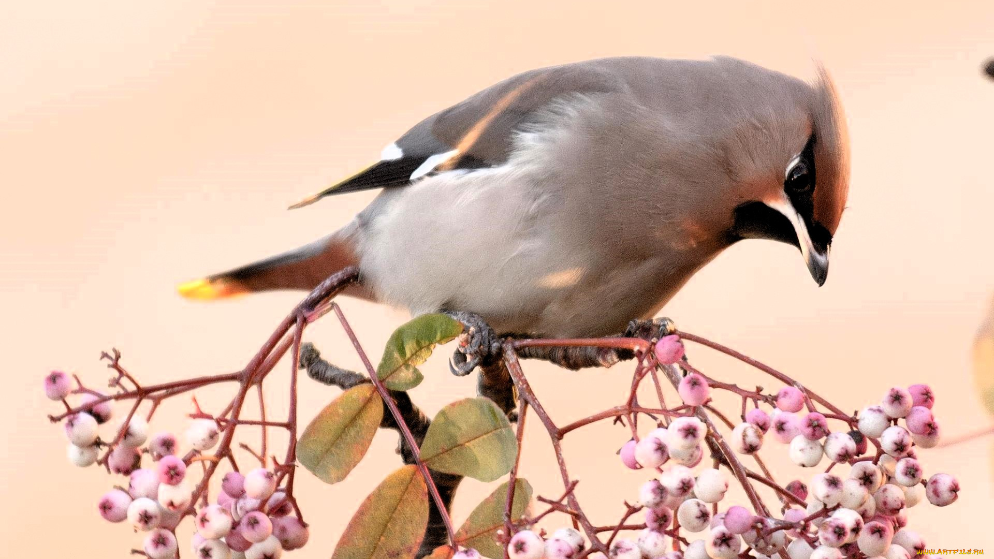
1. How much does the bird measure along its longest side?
I'd say 0.175 m.
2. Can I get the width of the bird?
Looks like 0.069 m.
